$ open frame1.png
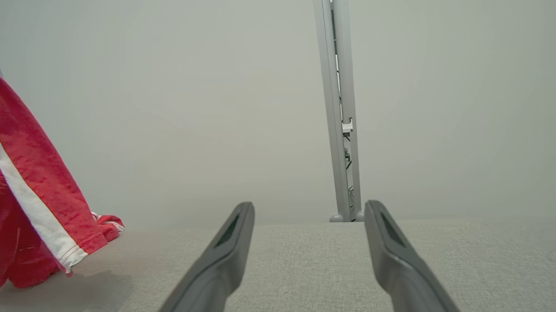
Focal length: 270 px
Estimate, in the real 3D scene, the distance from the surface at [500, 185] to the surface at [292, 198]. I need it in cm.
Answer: 50.5
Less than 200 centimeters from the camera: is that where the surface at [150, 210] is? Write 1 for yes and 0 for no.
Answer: 1
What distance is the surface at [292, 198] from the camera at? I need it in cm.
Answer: 74.4
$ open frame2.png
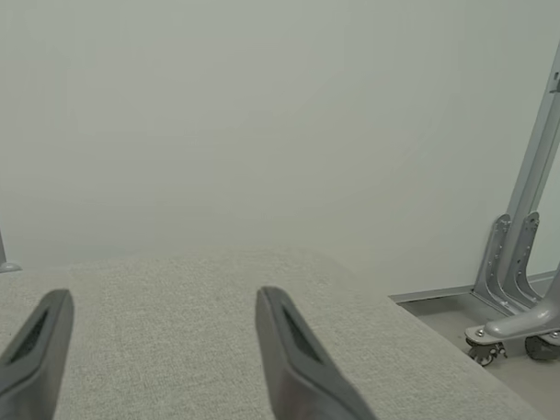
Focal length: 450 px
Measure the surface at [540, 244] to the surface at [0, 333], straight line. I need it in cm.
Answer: 100.2
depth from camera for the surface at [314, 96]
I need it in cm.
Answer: 73.8
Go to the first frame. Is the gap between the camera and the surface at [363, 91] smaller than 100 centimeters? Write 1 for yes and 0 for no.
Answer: 1
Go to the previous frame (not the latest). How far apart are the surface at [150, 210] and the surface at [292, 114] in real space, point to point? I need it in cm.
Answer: 54.4
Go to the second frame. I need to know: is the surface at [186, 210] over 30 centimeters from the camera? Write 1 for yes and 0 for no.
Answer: 1
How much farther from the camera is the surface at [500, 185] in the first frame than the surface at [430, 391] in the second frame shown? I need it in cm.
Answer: 28.0
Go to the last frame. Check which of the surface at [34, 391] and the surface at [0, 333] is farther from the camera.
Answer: surface at [0, 333]
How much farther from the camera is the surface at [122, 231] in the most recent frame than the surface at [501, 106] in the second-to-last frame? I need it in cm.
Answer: 15.9
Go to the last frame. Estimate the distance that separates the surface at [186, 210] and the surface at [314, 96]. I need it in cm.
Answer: 26.3
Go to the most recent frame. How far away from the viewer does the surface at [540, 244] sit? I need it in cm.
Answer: 102.1
